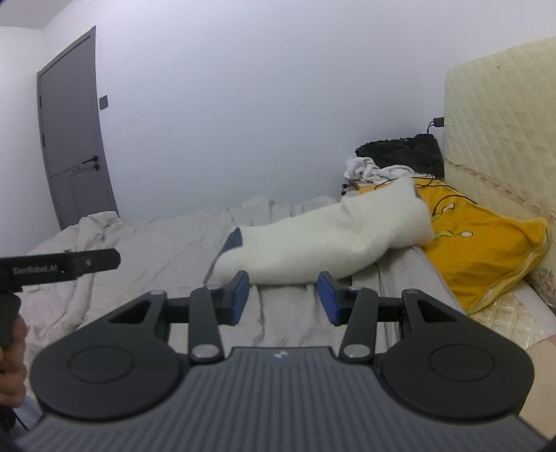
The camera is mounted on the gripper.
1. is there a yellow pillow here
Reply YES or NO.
YES
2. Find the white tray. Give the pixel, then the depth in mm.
I don't see any white tray in this image.
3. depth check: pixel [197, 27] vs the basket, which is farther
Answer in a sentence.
No basket in view, so I can't say.
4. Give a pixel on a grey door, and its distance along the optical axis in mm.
[70, 138], 1443 millimetres
